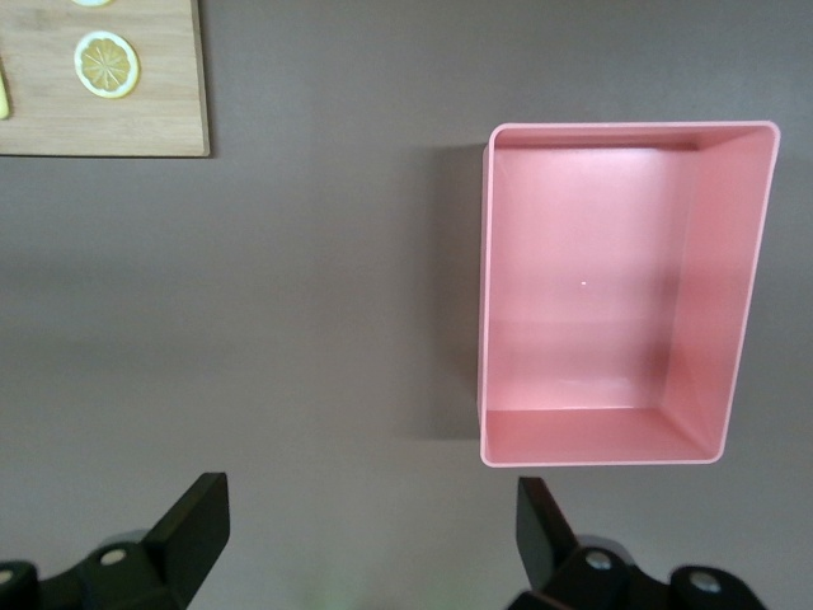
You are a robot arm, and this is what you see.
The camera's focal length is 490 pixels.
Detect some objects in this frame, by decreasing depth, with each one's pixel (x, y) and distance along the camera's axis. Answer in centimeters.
- pink plastic bin: [619, 267], 53.1 cm
- wooden cutting board: [52, 113], 48.0 cm
- lemon slice: [106, 64], 46.7 cm

